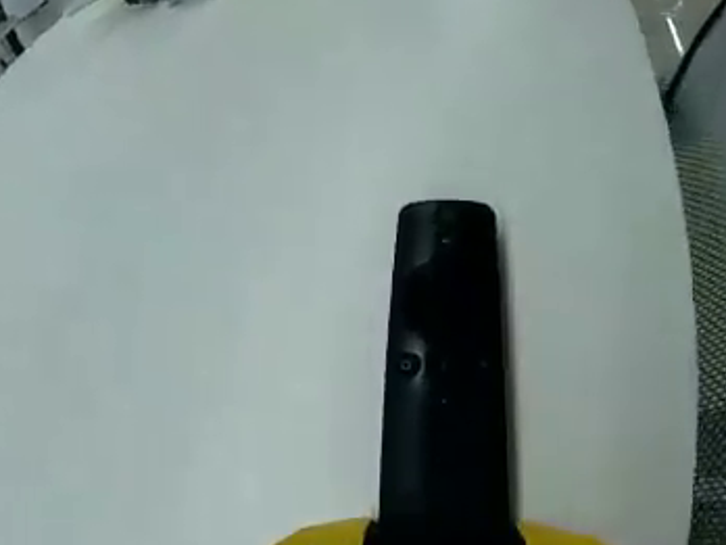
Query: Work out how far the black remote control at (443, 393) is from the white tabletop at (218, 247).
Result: around 12.5 cm
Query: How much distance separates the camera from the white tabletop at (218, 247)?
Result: around 19.6 cm
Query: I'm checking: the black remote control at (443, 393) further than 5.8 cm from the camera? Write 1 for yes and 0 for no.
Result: 1
